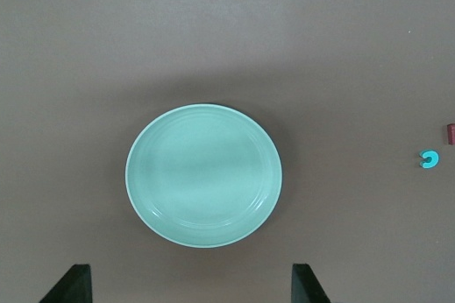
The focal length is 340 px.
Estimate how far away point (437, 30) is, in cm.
40.2
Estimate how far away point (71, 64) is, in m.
0.408
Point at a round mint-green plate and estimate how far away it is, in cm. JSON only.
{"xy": [204, 165], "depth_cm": 44.6}
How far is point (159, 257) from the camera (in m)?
0.491
